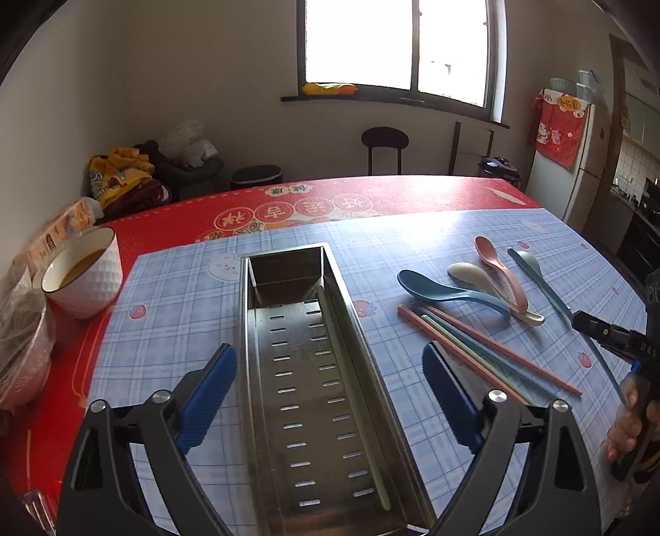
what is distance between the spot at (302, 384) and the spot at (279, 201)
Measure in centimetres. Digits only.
35.9

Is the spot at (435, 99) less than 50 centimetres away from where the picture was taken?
No

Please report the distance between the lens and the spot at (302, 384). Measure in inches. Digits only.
7.6

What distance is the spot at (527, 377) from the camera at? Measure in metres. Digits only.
0.173

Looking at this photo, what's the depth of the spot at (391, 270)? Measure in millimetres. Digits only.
305

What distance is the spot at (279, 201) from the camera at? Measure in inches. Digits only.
18.1

